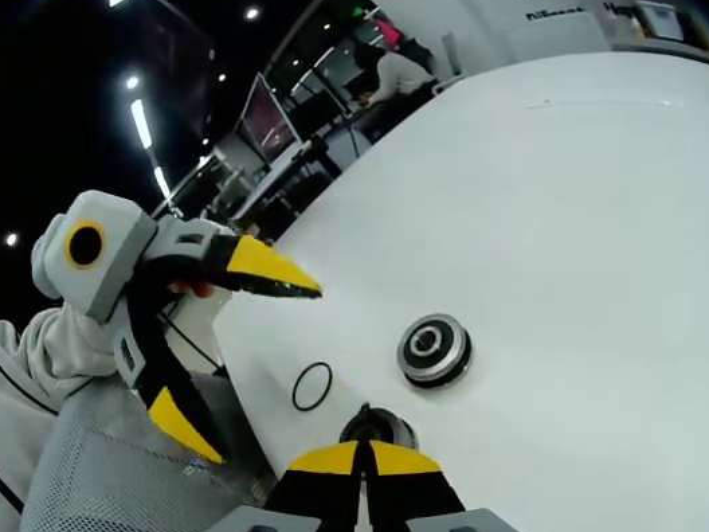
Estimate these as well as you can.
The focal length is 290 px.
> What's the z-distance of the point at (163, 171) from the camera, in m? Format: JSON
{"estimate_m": 3.917}
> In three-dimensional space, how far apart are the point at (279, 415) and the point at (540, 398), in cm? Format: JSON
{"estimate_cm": 19.6}
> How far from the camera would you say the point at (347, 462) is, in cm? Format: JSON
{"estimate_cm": 7.3}
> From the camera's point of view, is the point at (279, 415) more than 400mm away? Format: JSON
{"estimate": false}
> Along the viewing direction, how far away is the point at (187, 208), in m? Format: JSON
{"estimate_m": 3.460}
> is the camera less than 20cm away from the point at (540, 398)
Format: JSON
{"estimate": true}
